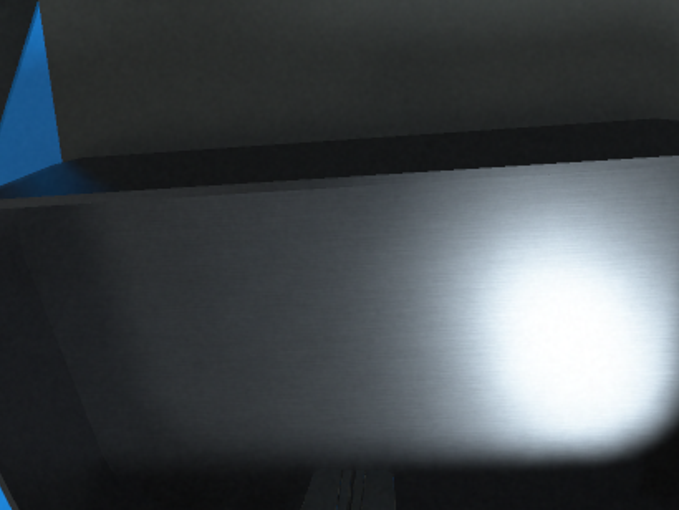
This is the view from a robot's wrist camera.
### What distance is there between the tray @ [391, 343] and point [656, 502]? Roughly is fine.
Around 13 cm

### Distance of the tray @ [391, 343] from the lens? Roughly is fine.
Around 21 cm

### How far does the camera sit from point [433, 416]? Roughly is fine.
Around 22 cm

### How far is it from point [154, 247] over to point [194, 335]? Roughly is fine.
Around 4 cm

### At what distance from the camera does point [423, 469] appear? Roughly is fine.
Around 23 cm

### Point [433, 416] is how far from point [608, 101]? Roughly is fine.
Around 13 cm

